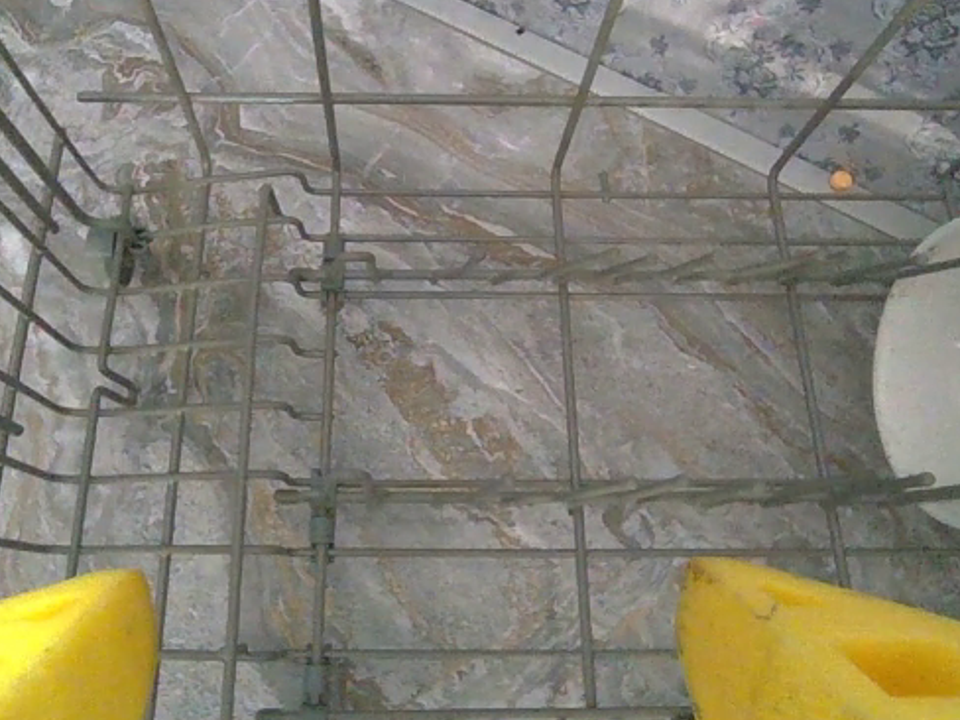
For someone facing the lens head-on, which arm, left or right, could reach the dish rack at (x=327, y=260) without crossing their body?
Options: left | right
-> right
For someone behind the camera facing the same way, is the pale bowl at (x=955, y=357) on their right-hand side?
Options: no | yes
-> yes
